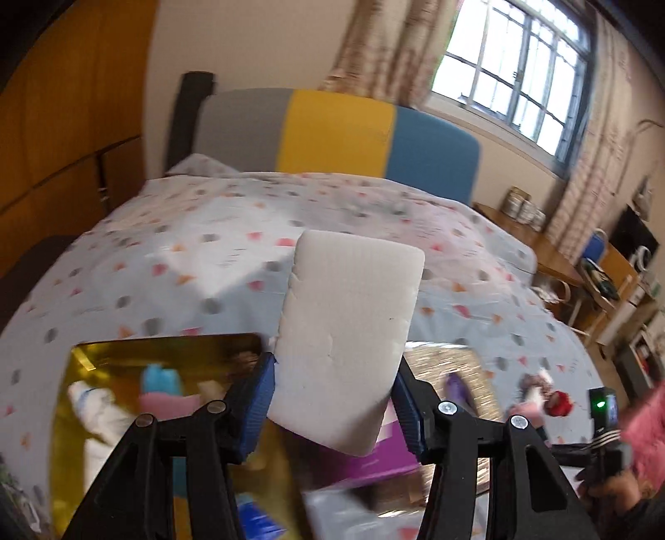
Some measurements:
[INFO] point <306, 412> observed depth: 0.110 metres.
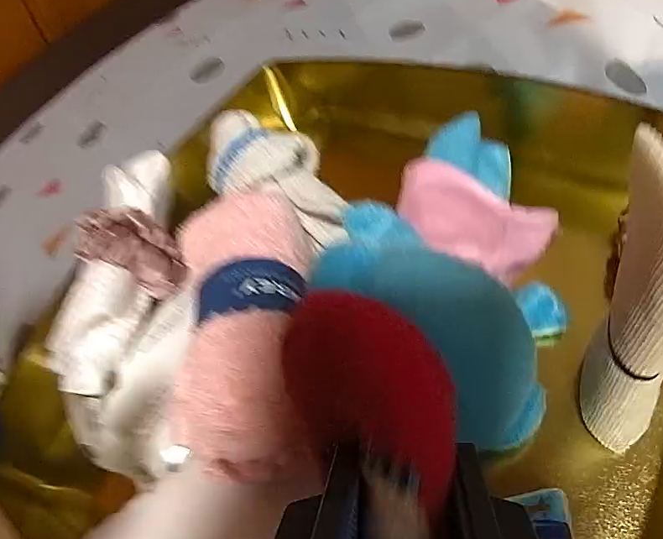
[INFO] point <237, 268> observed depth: 0.187 metres.
